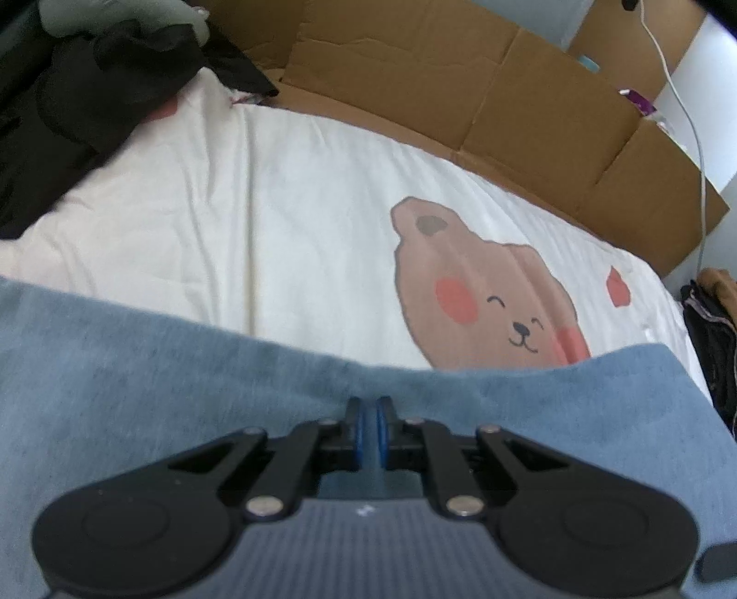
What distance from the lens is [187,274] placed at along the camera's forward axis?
0.177 meters

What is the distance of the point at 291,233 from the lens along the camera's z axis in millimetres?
220

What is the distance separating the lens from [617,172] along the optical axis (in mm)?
353

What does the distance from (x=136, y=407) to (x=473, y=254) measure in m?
0.255

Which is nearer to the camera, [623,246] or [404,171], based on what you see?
[404,171]

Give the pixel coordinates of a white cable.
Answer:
[698,140]

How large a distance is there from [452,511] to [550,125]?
0.484m

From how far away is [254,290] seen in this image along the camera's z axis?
7.48 inches

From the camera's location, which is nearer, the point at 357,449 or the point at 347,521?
the point at 347,521

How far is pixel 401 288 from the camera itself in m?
0.224

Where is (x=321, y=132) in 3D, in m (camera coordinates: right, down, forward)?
(-0.047, -0.190, 0.298)

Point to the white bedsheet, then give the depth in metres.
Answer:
[231,208], 0.210 metres

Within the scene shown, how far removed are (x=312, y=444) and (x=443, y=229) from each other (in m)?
0.232

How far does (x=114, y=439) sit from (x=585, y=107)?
549mm

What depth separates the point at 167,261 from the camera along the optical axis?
177 millimetres

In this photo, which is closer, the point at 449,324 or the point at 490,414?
the point at 490,414

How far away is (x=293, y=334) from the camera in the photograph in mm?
183

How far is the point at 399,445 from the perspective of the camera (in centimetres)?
9.3

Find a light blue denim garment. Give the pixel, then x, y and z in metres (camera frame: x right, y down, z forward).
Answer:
(184, 392), at (-0.071, 0.026, 0.117)

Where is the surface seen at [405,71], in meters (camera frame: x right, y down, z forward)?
(0.049, -0.343, 0.367)
